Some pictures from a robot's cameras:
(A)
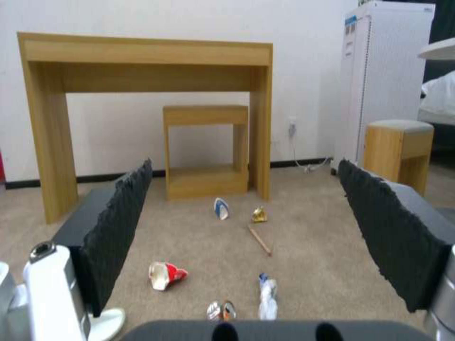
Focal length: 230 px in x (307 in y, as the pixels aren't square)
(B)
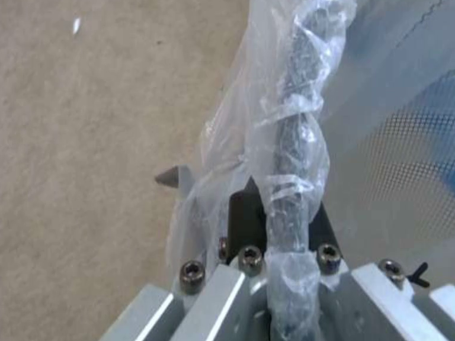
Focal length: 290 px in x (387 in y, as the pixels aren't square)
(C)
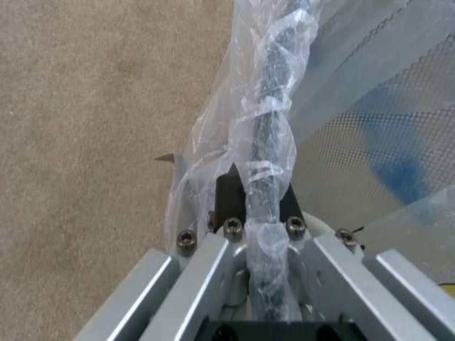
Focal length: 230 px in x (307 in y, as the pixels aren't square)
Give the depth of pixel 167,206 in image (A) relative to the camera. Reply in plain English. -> About 148 cm.
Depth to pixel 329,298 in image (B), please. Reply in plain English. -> Depth: 9 cm.
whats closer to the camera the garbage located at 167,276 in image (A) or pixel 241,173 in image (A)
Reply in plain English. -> The garbage located at 167,276 in image (A), by the look of it.
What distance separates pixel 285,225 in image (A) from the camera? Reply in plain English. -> 127 cm, roughly.
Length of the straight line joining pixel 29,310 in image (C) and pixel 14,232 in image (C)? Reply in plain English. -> Roughly 9 cm in a straight line.
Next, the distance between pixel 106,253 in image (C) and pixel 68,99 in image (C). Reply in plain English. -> It comes to 21 cm.
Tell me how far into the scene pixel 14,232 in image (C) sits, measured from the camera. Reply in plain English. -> I'd say 32 cm.
